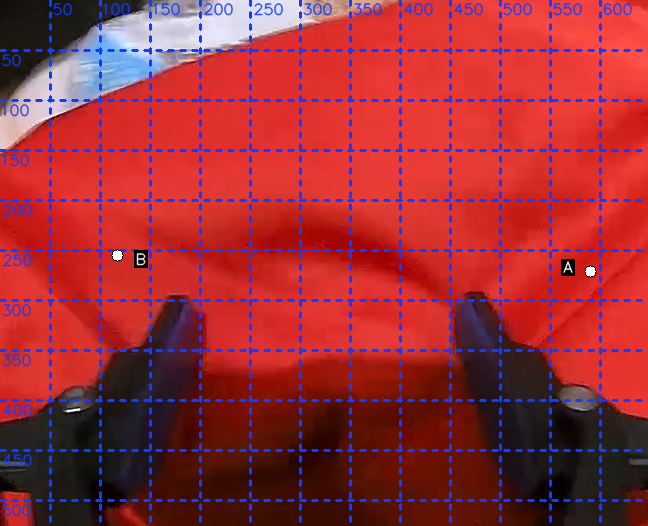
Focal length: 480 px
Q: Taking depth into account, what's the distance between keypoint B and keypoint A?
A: about 13.0 cm
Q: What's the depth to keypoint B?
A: about 12.1 cm
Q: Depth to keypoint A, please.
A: about 12.1 cm
